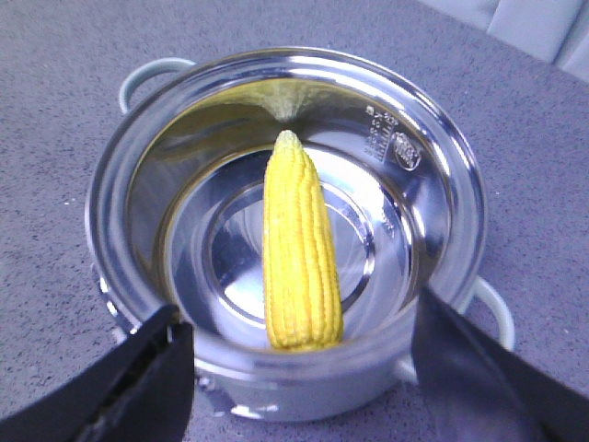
<question>Tell me: the point at 347,376 or the point at 251,296, which is nearer the camera?
A) the point at 347,376
B) the point at 251,296</question>
<answer>A</answer>
<question>From this vantage point, how far off is the point at 165,353?
A) 6.8 cm
B) 9.6 cm</question>
<answer>B</answer>
<question>Estimate the depth separation of the point at 194,424 relative to the point at 551,415.
A) 26.5 cm
B) 46.9 cm</question>
<answer>A</answer>
<question>From this vantage point, how far off is the point at 113,303?
A) 47.8 cm
B) 23.8 cm</question>
<answer>B</answer>
<question>Guess how far the point at 511,308 is from the lens.
A) 37.9 cm
B) 19.2 cm
C) 9.7 cm
D) 74.8 cm</question>
<answer>A</answer>
<question>Measure how far the point at 194,424 and the point at 551,415 are from each other.
A) 31.2 cm
B) 126.5 cm
C) 49.7 cm
D) 79.3 cm</question>
<answer>A</answer>
